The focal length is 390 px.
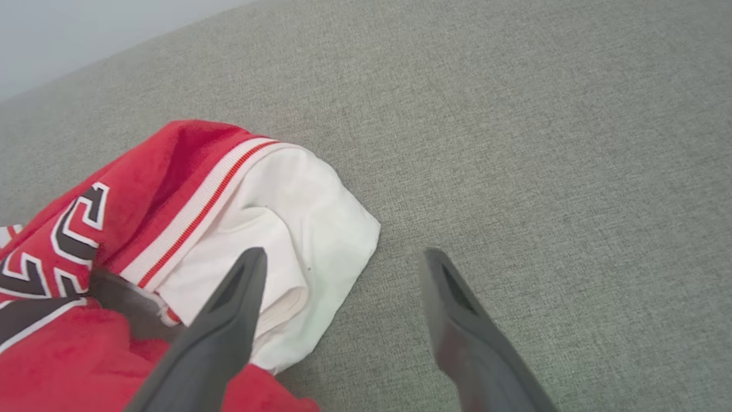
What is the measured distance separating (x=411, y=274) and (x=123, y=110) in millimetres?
255

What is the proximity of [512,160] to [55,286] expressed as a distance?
0.22 metres

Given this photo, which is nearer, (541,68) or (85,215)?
(85,215)

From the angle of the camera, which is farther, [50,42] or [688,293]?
[50,42]

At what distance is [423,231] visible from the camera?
0.20 meters

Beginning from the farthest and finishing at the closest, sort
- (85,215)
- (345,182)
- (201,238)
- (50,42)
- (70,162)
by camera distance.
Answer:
(50,42)
(70,162)
(345,182)
(201,238)
(85,215)

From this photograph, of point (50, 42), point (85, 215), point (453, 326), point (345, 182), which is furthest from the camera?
point (50, 42)

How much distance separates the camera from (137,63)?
0.33 m

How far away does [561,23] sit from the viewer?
0.26 m

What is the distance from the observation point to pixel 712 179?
0.19 m

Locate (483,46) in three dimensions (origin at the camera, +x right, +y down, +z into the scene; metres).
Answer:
(0.076, -0.102, 0.253)

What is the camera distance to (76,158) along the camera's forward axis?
269 mm

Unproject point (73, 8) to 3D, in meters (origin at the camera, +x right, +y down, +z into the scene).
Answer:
(-0.380, -0.257, 0.468)

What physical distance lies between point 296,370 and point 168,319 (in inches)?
2.68

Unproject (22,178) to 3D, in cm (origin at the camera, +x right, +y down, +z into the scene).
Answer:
(-25.7, -2.0, 27.2)

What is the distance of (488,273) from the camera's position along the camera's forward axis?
0.18m

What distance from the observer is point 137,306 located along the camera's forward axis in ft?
0.65

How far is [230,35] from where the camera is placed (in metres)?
0.32

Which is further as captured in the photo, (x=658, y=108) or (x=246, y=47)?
(x=246, y=47)

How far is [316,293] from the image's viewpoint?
0.18 m

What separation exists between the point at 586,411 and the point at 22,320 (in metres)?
0.23

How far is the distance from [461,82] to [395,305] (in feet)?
0.46

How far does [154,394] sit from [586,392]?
157mm
